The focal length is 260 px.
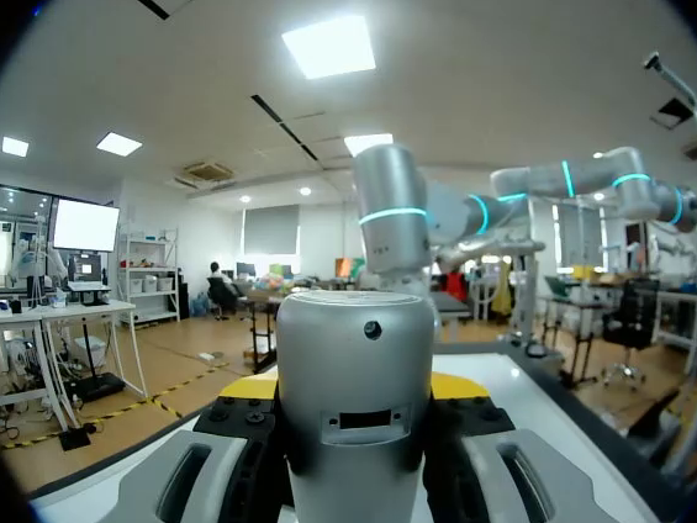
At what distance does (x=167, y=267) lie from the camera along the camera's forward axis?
3.908 meters

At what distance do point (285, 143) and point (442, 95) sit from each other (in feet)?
6.693

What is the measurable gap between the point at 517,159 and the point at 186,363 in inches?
199.64

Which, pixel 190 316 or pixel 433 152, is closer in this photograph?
pixel 433 152

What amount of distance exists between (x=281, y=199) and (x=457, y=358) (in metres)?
5.030

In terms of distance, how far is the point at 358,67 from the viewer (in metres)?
1.676

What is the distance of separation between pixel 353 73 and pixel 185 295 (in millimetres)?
4701

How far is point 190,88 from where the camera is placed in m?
1.681

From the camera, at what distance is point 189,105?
1939 millimetres

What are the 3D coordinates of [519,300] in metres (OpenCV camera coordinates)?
(1.527, 0.350, 1.958)

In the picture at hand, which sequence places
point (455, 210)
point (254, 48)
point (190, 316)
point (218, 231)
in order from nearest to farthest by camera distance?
point (455, 210) → point (254, 48) → point (190, 316) → point (218, 231)

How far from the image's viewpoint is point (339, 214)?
4959mm

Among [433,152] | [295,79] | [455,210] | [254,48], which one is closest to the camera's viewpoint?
[455,210]

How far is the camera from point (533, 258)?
1859 millimetres

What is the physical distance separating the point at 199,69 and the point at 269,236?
3.900 meters

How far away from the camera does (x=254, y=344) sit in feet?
7.178

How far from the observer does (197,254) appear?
15.945 feet

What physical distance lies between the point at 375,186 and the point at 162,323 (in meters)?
4.743

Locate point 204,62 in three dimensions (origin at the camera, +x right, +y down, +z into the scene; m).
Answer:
(-1.191, -1.606, 1.406)

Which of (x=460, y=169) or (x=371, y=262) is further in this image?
(x=460, y=169)

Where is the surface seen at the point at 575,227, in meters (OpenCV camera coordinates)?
(4.108, -0.623, 3.391)

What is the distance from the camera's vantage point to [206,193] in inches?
179.19

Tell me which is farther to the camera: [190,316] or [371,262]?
[190,316]
